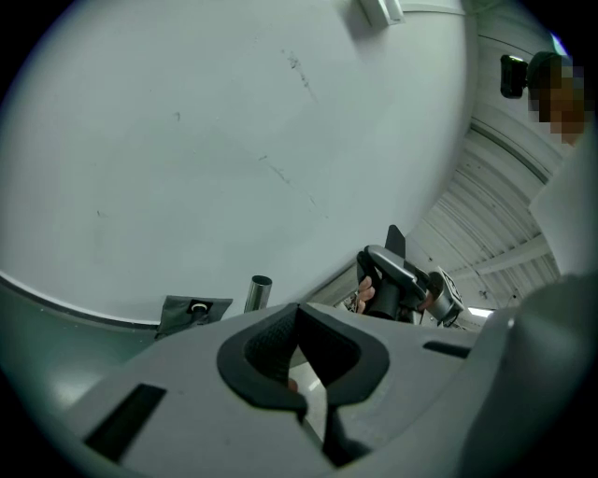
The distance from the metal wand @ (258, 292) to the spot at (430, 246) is four hundred twenty-six centimetres.
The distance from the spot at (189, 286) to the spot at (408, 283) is fifty-five centimetres.
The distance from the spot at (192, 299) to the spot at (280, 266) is thirty-six centimetres.
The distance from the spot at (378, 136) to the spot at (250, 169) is thirty-seven centimetres.
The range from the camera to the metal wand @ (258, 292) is eighteen centimetres.
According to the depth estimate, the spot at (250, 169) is twenty-five centimetres from the camera.
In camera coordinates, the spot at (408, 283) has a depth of fifteen centimetres.
